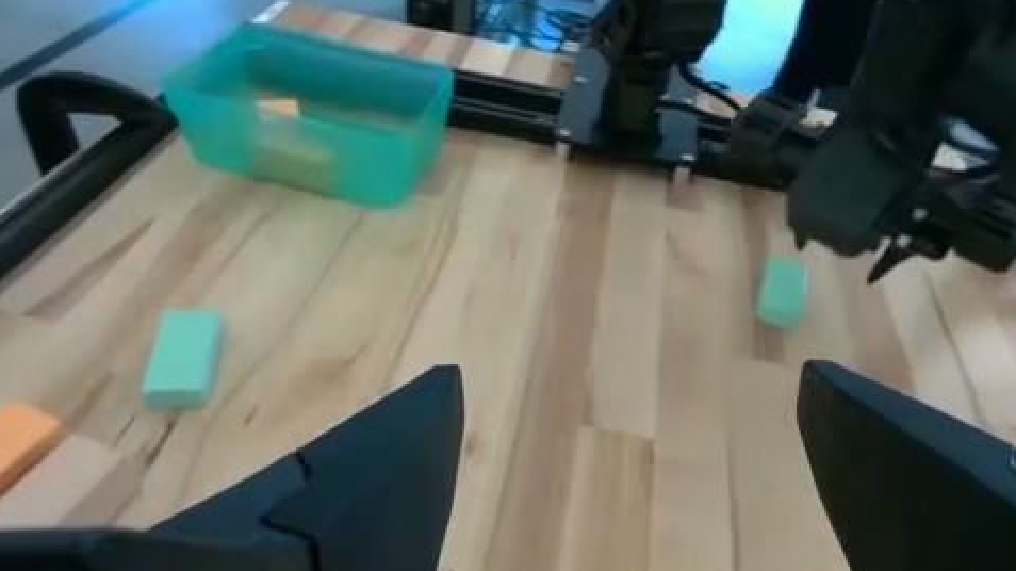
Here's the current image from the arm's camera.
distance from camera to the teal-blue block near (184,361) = 37.5 cm
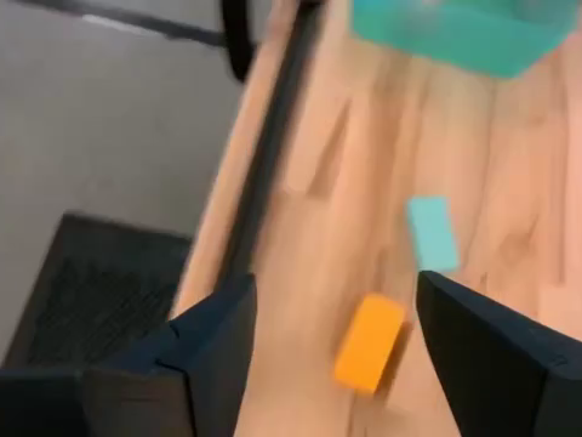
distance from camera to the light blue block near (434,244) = 30.2 cm
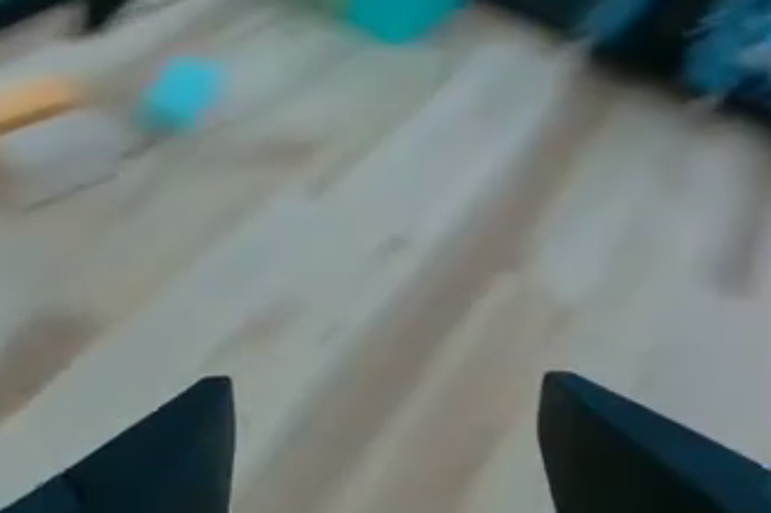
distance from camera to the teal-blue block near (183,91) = 47.2 cm
